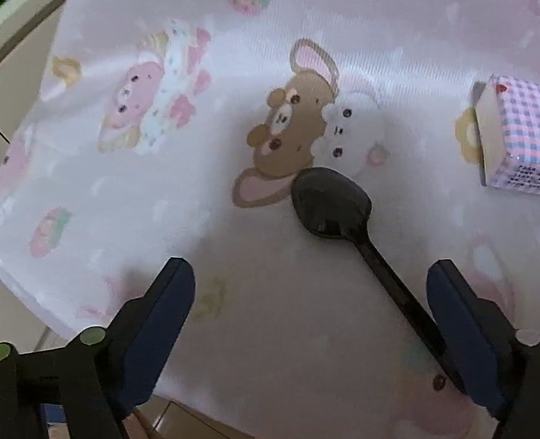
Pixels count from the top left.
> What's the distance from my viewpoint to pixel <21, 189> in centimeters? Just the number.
17.8
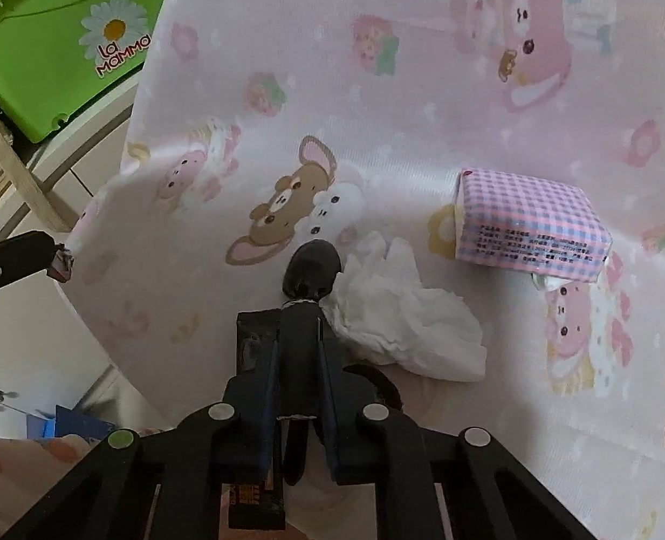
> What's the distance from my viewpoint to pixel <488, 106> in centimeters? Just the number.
13.7
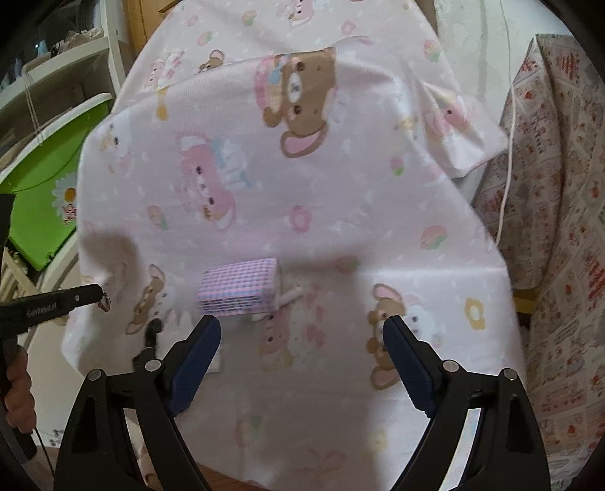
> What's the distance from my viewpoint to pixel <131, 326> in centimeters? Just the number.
20.8
